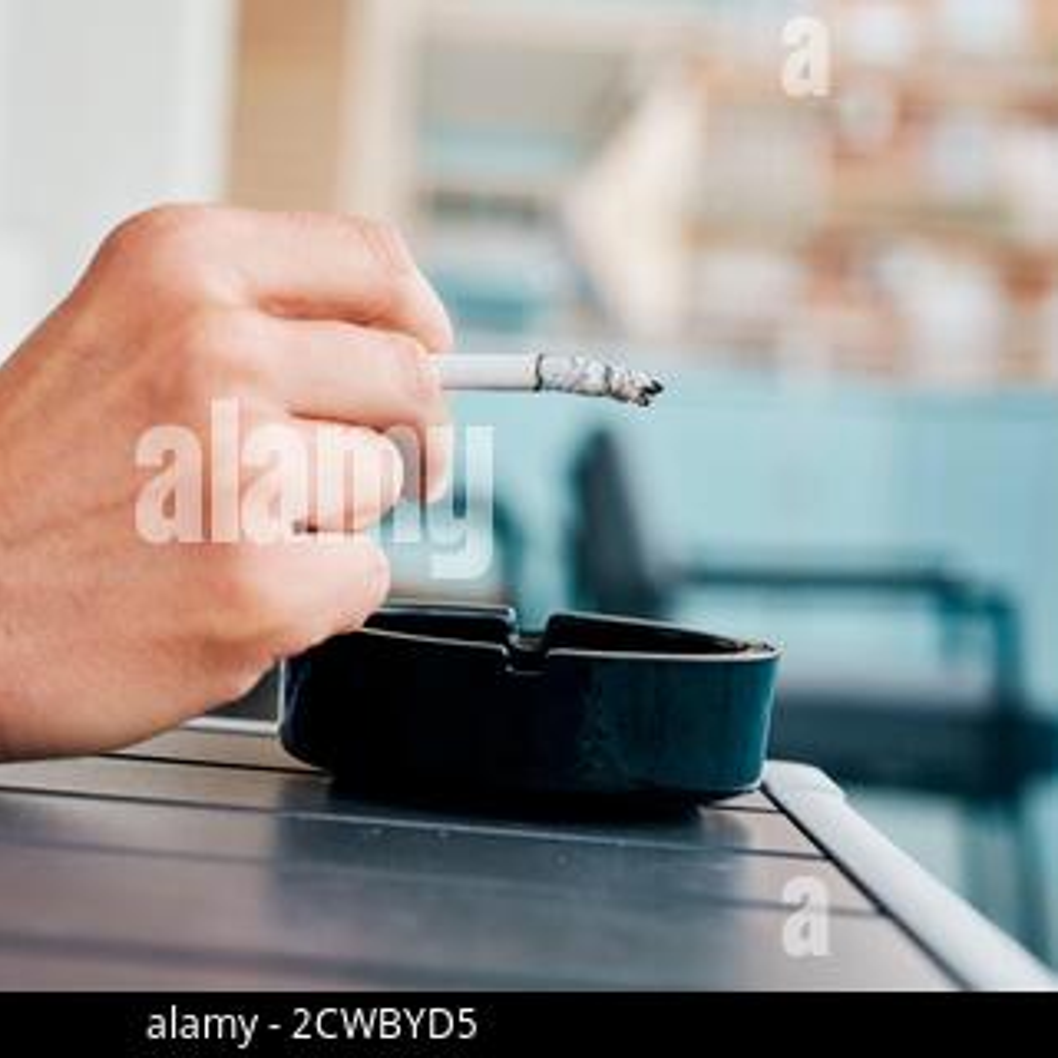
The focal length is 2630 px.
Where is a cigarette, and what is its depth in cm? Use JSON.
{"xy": [547, 375], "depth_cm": 54.8}
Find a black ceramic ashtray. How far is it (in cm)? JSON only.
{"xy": [533, 705], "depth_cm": 54.2}
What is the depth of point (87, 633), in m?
0.53
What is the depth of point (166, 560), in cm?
52.9
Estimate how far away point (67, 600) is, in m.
0.53
